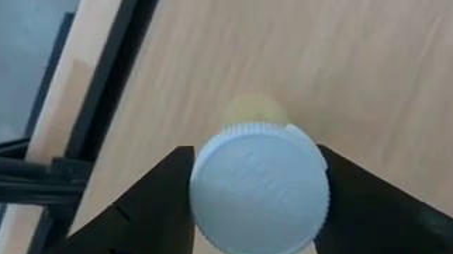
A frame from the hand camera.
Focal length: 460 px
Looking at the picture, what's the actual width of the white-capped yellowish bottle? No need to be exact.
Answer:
approximately 27 mm
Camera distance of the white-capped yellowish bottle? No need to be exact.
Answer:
approximately 86 mm
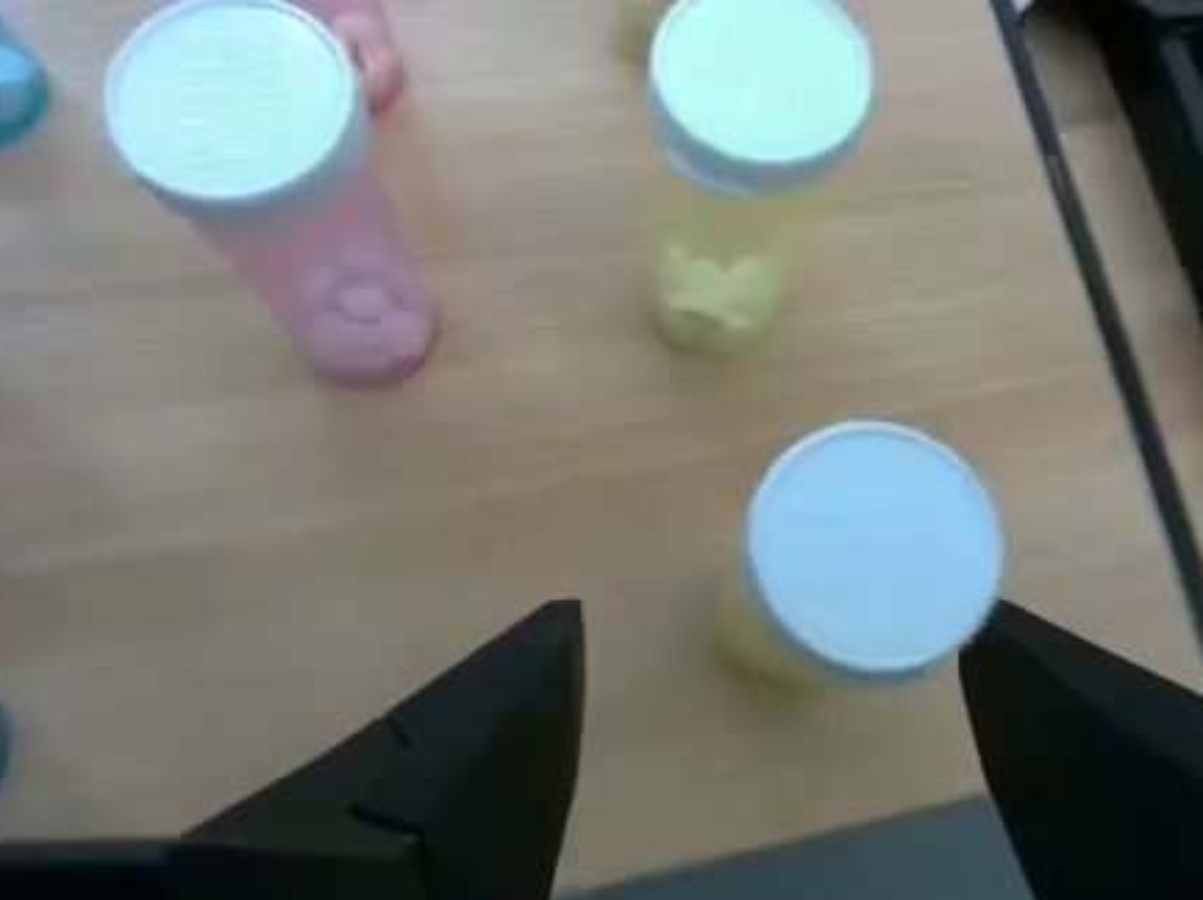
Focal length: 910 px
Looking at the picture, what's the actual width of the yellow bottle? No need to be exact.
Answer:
approximately 26 mm
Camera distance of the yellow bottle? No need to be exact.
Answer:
approximately 89 mm
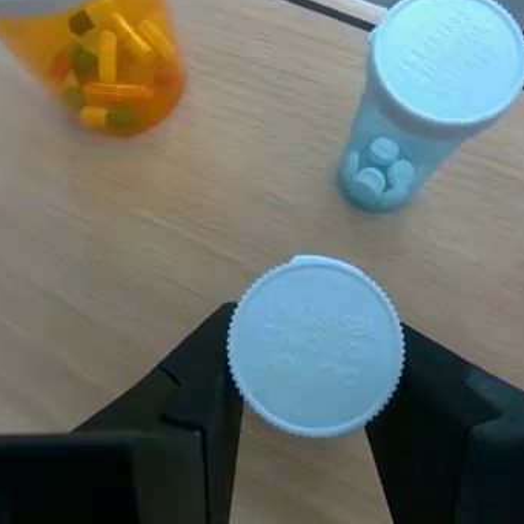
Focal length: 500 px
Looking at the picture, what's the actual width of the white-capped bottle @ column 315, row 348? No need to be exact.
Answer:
approximately 26 mm
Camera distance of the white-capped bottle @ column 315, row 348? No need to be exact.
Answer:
approximately 74 mm
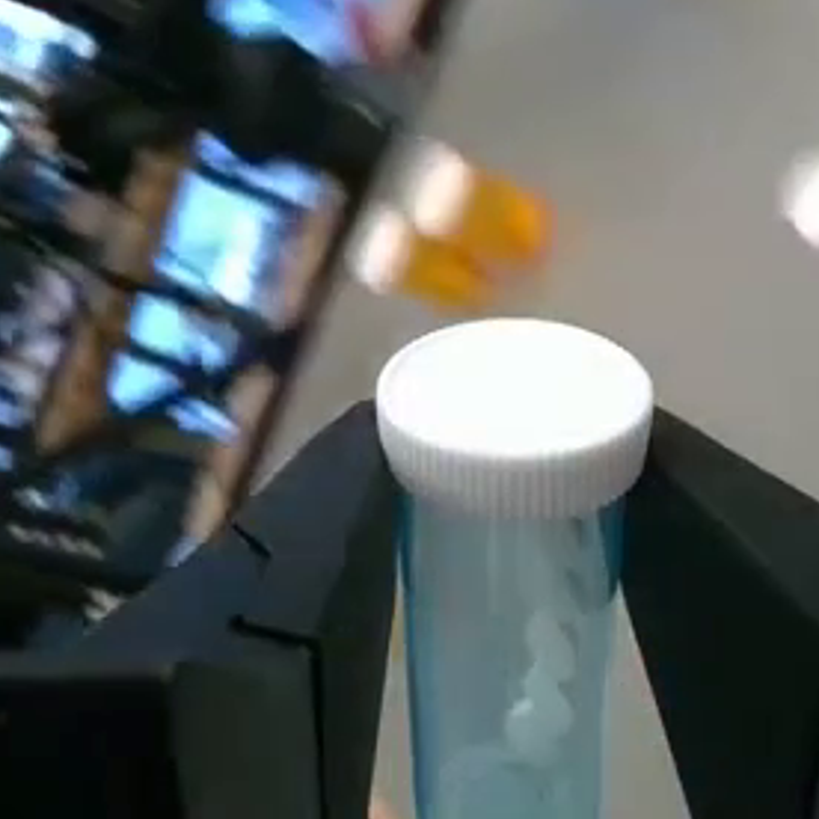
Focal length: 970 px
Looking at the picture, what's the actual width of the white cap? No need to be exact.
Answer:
approximately 26 mm
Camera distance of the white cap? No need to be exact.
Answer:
approximately 89 mm
